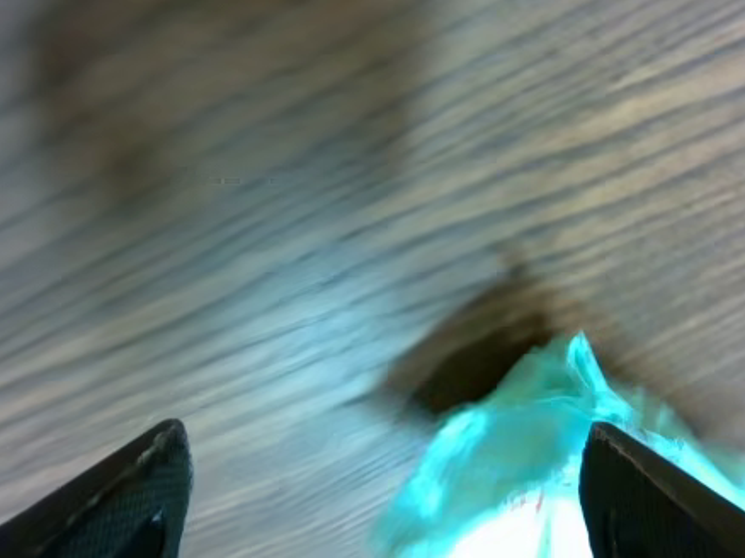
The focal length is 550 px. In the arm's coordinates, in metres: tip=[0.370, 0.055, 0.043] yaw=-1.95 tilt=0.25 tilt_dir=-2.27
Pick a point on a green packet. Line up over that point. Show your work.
Green packet: at (483, 504)
Going straight down, the gripper lands at: (337, 295)
Error right in the picture ≈ 0.031 m
Error up in the picture ≈ -0.050 m
Picture right, in the arm's axes = (cos(yaw), sin(yaw)) = (cos(-1.95), sin(-1.95)) = (-0.370, -0.929)
Picture up, in the arm's axes = (-sin(yaw), cos(yaw)) = (0.929, -0.370)
Move = error right × picture right + error up × picture up = 0.031 × (-0.370, -0.929) + (-0.050) × (0.929, -0.370) = (-0.058, -0.010) m
Goal = tip + move = (0.370, 0.055) + (-0.058, -0.010) = (0.312, 0.045) m
Length of the move = √((-0.058)² + (-0.010)²) = 0.059 m
Lined up before moving (within 0.02 m)? 0.059 ≥ 0.02, so no
